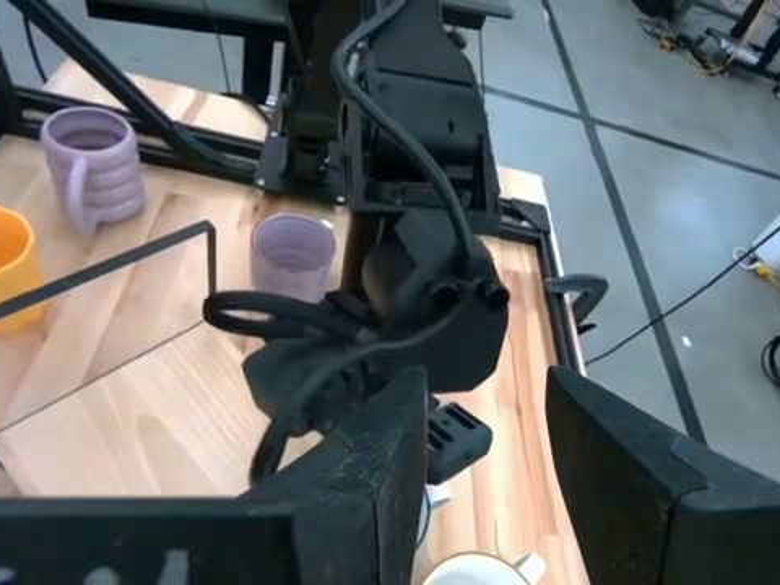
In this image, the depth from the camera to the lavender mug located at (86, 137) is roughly 57.1 cm.
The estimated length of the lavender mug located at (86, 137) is 12.4 cm.
